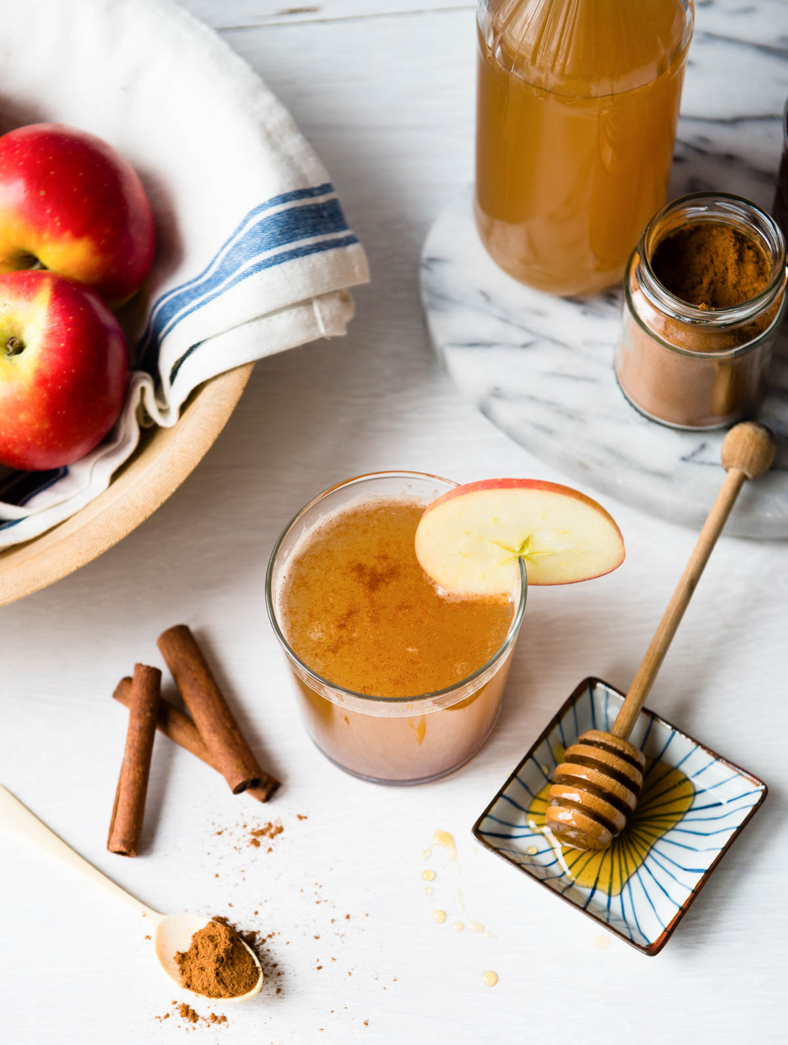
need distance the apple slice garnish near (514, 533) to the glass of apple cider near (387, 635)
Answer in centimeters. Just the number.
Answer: 5.6
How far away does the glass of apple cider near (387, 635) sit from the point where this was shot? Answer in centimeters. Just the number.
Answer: 52.4
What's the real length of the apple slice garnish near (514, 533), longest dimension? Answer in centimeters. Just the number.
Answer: 6.3
